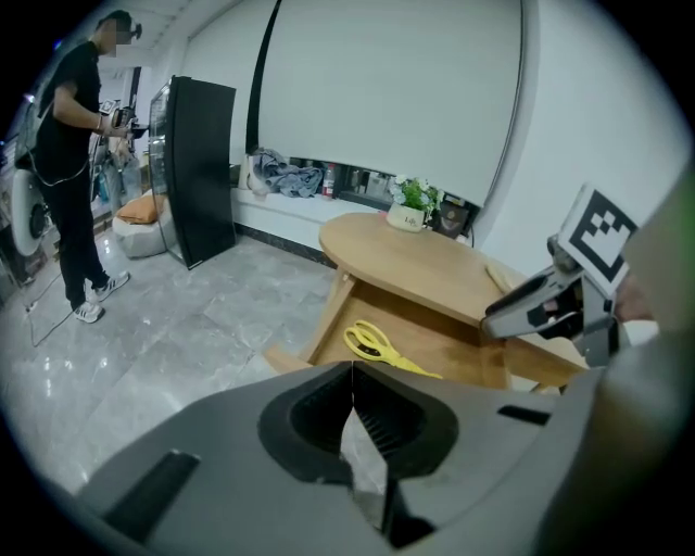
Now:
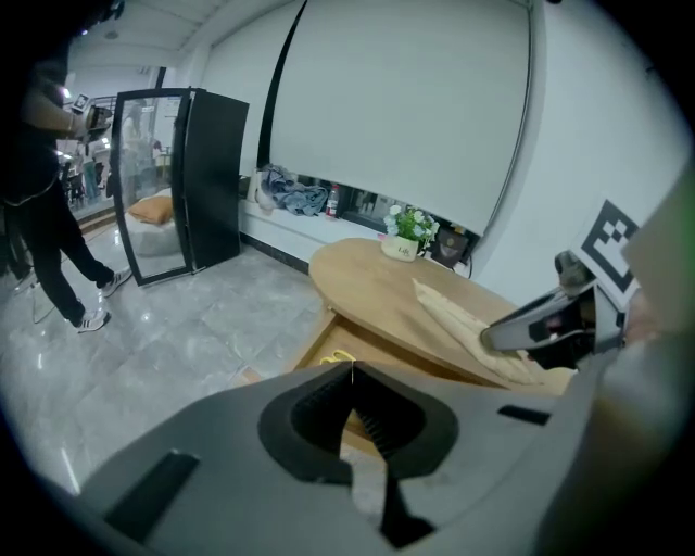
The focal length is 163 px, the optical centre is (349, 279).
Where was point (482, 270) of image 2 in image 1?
[485, 241]
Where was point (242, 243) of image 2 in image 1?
[237, 234]
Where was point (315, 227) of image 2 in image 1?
[312, 208]
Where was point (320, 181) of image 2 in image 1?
[313, 162]
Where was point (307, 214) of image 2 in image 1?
[303, 196]
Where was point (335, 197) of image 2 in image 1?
[331, 176]
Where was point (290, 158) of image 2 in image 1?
[280, 139]
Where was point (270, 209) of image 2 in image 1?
[264, 193]
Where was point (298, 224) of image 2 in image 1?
[294, 206]
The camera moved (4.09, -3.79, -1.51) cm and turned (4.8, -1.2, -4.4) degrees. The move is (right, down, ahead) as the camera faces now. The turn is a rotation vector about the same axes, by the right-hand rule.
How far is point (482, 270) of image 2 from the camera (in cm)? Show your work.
Same point in image 1: (485, 241)
Lens distortion: too large to triangulate
Depth ≈ 66.1 cm
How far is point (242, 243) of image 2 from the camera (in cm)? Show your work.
Same point in image 1: (237, 234)
Lens distortion: too large to triangulate
Depth ≈ 129.0 cm
